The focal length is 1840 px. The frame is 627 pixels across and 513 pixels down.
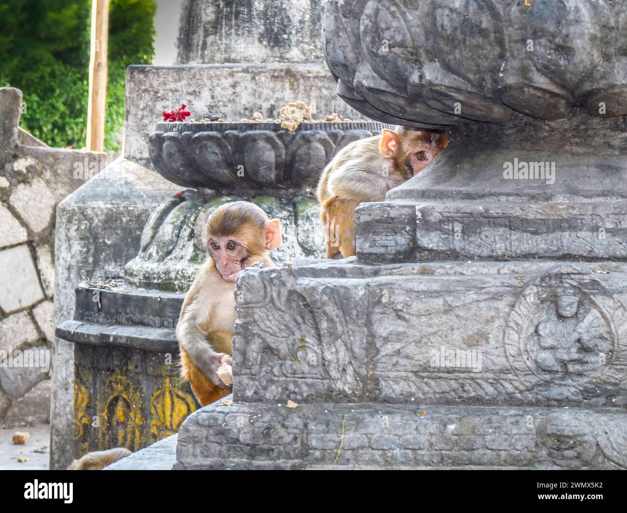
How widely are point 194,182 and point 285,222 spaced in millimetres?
642

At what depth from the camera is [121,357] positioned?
29.0 feet

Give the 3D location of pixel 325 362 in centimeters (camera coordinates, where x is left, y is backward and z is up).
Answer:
(-3, -451, -26)

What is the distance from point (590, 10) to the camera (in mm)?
4258

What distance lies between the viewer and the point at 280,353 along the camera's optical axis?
4.54 metres

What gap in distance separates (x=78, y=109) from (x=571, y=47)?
23116 mm

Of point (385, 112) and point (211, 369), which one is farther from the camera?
point (211, 369)

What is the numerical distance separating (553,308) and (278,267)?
2.38ft

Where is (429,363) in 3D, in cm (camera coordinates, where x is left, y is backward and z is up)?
(-28, -443, -26)

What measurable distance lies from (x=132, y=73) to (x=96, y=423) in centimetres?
255

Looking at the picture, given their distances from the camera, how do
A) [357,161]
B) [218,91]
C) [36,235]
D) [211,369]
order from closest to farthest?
[211,369] < [357,161] < [218,91] < [36,235]

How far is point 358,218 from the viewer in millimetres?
4777

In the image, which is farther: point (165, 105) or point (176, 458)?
point (165, 105)

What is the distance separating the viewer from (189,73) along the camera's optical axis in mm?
10477

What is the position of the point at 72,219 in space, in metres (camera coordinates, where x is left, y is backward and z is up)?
(1.39, -10.59, 0.21)

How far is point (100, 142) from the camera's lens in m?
16.0

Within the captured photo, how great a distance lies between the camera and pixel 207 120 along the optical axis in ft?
30.5

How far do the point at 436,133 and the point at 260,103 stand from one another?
3.18 m

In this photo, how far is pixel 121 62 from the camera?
28469 millimetres

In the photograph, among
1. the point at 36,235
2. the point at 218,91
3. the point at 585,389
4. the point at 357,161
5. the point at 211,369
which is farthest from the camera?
the point at 36,235

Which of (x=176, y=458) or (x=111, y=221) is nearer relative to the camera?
(x=176, y=458)

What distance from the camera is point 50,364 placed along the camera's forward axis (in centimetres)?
1458

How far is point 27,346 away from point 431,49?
10322 mm
